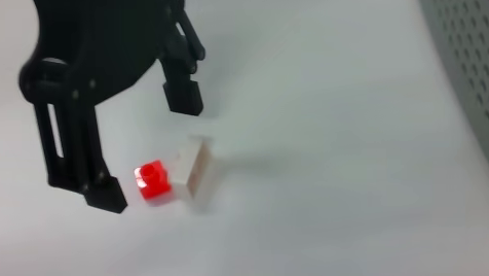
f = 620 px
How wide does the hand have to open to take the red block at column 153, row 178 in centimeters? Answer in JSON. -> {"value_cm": 1.7}
